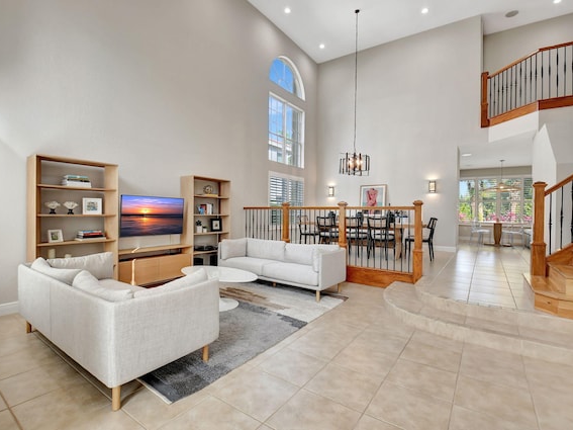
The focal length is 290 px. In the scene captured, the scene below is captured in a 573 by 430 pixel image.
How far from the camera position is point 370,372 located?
245 cm

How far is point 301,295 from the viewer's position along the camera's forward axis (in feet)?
14.8

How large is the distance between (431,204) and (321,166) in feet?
11.6

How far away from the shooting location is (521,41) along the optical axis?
25.6 feet

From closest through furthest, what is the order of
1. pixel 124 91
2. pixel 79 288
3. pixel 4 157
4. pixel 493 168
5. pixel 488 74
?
pixel 79 288 → pixel 4 157 → pixel 124 91 → pixel 488 74 → pixel 493 168

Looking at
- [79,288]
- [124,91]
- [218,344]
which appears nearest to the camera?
[79,288]

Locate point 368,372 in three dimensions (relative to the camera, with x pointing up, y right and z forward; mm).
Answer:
(-1306, 674, 2448)

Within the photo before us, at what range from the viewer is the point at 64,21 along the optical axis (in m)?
3.98

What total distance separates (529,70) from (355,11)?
4627mm

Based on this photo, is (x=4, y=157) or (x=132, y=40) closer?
(x=4, y=157)

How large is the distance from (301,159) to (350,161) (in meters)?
2.85

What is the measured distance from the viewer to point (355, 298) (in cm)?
441

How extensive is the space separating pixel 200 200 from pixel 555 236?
674cm

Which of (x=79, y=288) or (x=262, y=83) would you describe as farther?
(x=262, y=83)

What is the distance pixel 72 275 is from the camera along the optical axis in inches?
98.2

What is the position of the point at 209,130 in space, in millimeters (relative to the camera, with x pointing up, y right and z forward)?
(1831, -1664, 6234)

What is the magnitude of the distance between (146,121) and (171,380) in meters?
4.33

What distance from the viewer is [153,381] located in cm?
222

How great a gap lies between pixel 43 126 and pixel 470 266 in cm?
731

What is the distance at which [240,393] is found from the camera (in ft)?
6.99

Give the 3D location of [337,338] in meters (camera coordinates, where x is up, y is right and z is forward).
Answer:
(-1.29, 0.53, 3.09)

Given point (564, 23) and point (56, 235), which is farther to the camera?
point (564, 23)

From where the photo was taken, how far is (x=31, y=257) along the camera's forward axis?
3561 mm
